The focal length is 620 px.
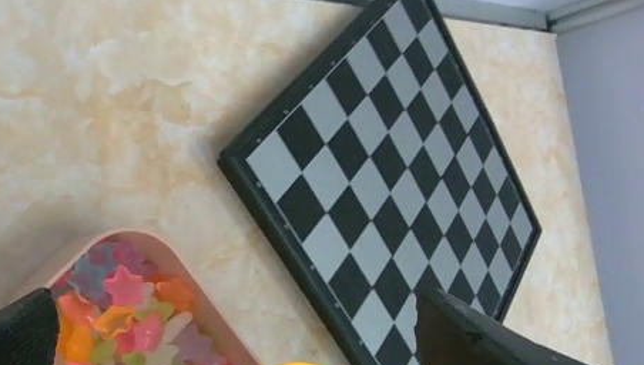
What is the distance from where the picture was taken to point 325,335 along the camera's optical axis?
455 millimetres

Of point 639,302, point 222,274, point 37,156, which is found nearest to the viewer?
point 37,156

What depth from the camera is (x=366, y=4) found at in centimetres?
57.2

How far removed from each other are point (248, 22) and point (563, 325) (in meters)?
0.543

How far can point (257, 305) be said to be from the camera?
0.409 meters

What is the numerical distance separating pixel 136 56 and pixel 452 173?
1.047 feet

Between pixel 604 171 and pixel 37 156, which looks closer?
pixel 37 156

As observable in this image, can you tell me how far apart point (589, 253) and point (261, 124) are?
603mm

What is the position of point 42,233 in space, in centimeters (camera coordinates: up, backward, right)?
(-2.6, -30.5, -14.7)

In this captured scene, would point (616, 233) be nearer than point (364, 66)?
No

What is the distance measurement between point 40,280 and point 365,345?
0.840ft

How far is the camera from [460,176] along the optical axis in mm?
591

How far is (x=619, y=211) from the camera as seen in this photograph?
896 millimetres

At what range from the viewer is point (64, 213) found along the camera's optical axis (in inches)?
12.45

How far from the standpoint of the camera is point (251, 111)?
43.3cm

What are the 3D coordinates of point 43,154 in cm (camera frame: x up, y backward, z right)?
(1.5, -31.2, -14.8)

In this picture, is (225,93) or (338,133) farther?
(338,133)

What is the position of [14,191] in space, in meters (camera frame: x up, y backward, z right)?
(-0.004, -0.297, -0.157)

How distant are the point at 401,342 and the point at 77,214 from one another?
27.6 centimetres

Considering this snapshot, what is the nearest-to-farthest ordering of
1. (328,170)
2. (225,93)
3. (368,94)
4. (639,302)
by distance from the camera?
1. (225,93)
2. (328,170)
3. (368,94)
4. (639,302)

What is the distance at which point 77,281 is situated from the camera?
285 millimetres

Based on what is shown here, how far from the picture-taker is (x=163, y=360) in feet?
1.032

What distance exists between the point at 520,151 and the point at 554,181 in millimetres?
91
